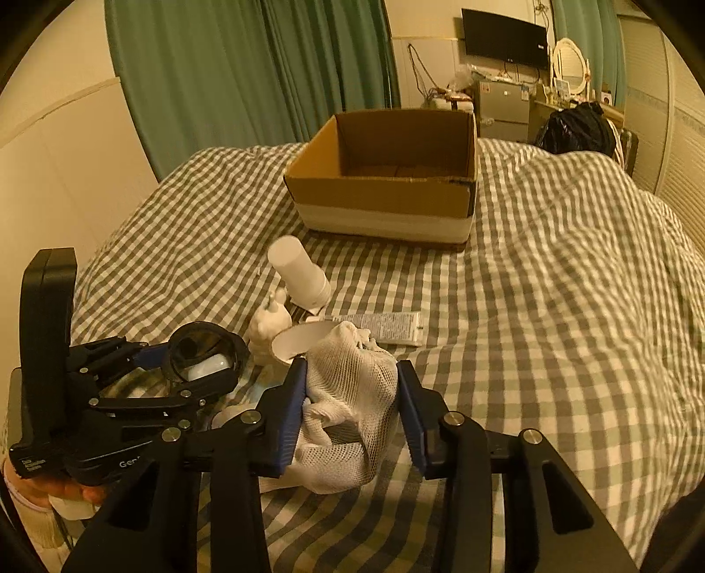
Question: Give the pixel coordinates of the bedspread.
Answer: (x=551, y=287)

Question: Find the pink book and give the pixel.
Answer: pink book not visible

